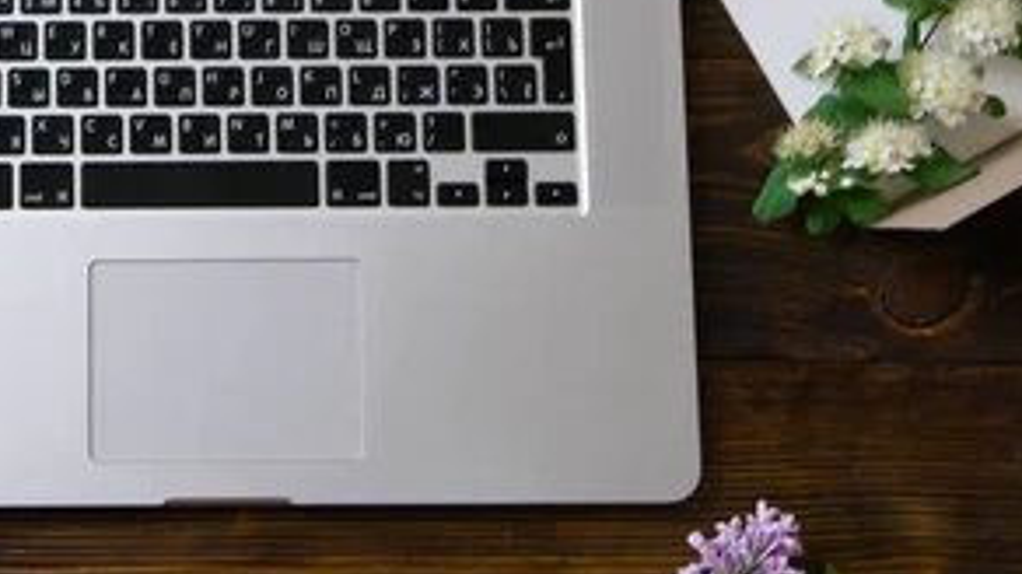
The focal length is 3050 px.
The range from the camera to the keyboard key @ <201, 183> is 1174 millimeters.
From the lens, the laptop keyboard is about 1180 millimeters away.
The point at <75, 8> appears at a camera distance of 1186 millimeters.
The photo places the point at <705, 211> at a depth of 1205 millimeters.
